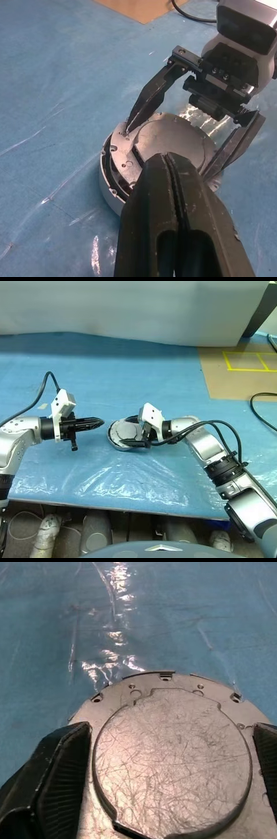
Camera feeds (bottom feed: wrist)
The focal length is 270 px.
Seen from the camera, which is farther off, the point at (10, 672) or the lid at (171, 759)? the point at (10, 672)
Give me the depth of the point at (23, 751). 14.5 centimetres
Looking at this photo, what's the depth of the point at (164, 600)? 25.1 centimetres
